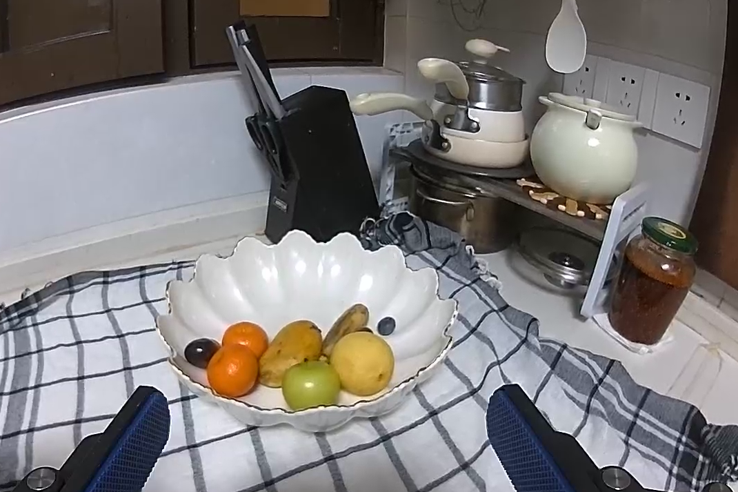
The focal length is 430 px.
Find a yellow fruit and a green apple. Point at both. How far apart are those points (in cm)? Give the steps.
Yellow fruit: at (363, 361), depth ~ 35.1 cm
Green apple: at (310, 384), depth ~ 33.4 cm
Difference in the image plane ~ 4.6 cm
Depth difference = 35.1 - 33.4 = 1.7 cm
Distance = sqrt(difference in the image plane**2 + depth difference**2) = sqrt(4.6**2 + 1.7**2) = 4.9 cm
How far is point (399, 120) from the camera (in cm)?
67.3
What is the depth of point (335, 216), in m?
0.620
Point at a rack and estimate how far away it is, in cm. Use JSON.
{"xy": [623, 241], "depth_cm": 42.9}
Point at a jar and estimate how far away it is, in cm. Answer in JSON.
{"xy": [652, 281], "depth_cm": 39.5}
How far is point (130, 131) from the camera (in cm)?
53.5
